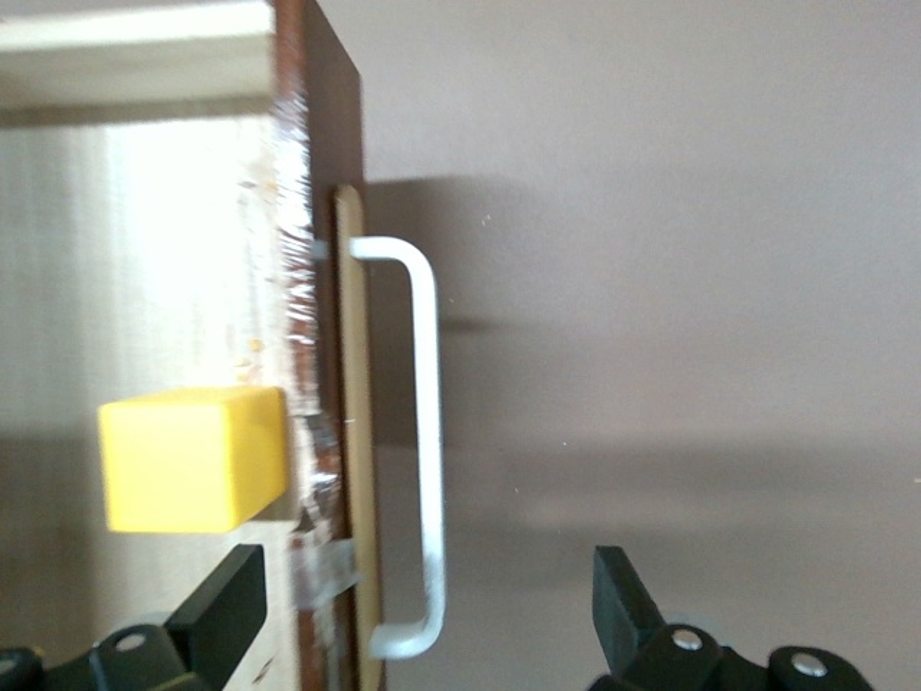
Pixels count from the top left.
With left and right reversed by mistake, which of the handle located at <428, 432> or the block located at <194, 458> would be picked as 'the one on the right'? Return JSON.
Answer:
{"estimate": "the block"}
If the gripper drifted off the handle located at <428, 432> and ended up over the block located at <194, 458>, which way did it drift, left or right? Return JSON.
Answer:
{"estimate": "left"}
